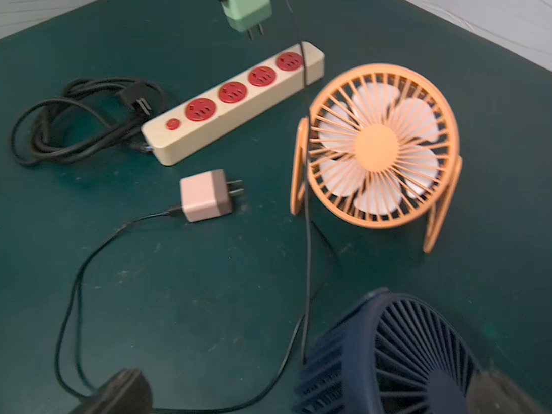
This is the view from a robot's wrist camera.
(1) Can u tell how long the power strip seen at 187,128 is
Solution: Best guess, 22 cm.
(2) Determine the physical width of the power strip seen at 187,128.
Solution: Around 6 cm, I'd say.
